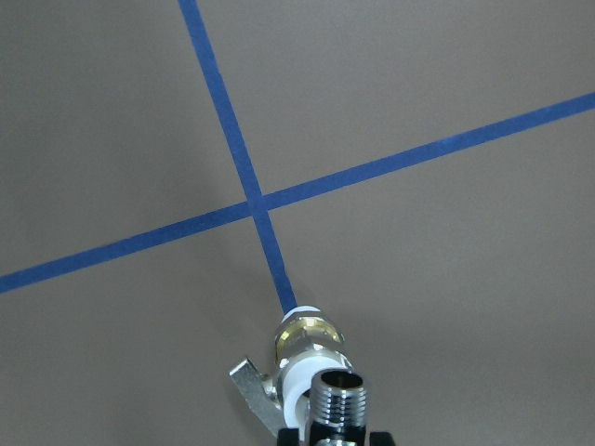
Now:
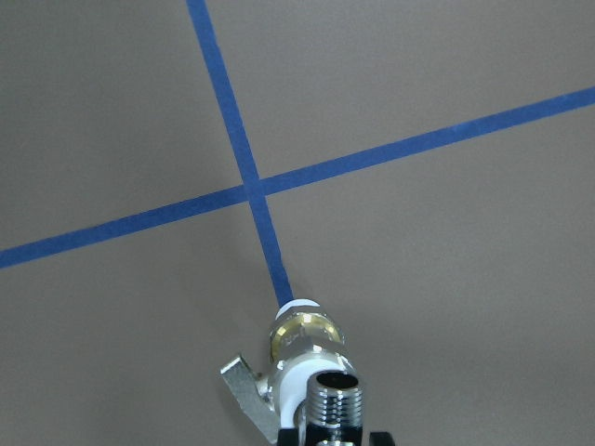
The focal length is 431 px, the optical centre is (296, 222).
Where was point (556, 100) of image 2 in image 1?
[539, 112]
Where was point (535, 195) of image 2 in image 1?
[523, 202]
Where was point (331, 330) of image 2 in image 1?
[331, 332]
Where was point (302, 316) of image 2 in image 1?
[304, 320]
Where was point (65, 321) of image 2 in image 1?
[84, 333]
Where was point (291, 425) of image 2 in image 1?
[298, 424]
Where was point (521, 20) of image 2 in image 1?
[503, 39]
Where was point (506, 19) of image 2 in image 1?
[488, 37]
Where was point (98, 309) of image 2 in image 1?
[114, 322]
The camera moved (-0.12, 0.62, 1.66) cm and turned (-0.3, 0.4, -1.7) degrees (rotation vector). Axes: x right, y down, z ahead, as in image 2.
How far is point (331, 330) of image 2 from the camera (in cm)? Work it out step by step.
In image 1: (331, 332)
Lens distortion: small
Without the rotation = (331, 332) rotated by (0.3, -0.4, 1.7) degrees = (325, 330)
Parallax in x = 325 − 331 = -6 px, too small to triangulate
Estimated depth ≈ 23.1 cm
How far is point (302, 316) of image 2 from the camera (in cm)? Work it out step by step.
In image 1: (304, 320)
Lens distortion: small
Without the rotation = (304, 320) rotated by (0.3, -0.4, 1.7) degrees = (298, 318)
Parallax in x = 298 − 302 = -4 px, too small to triangulate
Estimated depth ≈ 23.8 cm
